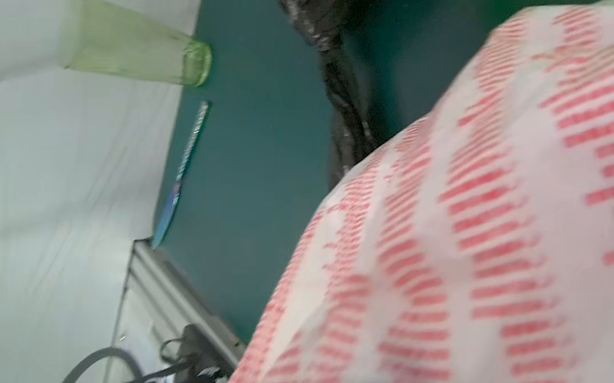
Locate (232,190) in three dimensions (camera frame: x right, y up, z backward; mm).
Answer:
(-82, 4, -484)

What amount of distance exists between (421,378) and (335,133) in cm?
25.8

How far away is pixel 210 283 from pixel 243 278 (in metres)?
0.068

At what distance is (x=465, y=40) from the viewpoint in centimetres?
25.9

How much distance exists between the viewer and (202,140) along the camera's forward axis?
54.5cm

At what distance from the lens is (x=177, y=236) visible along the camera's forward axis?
57.9cm

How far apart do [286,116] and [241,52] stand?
12.4 centimetres

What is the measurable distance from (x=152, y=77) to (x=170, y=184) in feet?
0.506

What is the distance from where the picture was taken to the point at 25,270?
0.625 meters

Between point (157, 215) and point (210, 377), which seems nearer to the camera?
point (210, 377)

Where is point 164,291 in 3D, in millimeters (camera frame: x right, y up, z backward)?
(-182, -122, -585)

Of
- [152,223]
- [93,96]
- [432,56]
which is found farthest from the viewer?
[152,223]

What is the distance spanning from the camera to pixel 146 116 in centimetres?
62.1

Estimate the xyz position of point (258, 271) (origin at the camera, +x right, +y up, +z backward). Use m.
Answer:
(-0.046, -0.077, -0.438)

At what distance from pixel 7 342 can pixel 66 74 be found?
360 mm

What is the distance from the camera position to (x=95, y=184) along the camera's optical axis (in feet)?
2.039

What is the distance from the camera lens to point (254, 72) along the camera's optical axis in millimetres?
465

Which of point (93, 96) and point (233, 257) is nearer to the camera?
point (233, 257)

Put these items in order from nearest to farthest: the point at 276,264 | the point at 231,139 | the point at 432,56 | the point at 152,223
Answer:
the point at 432,56 < the point at 276,264 < the point at 231,139 < the point at 152,223

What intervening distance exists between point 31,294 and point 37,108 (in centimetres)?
25.0

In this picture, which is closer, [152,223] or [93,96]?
[93,96]

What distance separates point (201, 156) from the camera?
543mm

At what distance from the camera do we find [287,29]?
42.1 cm
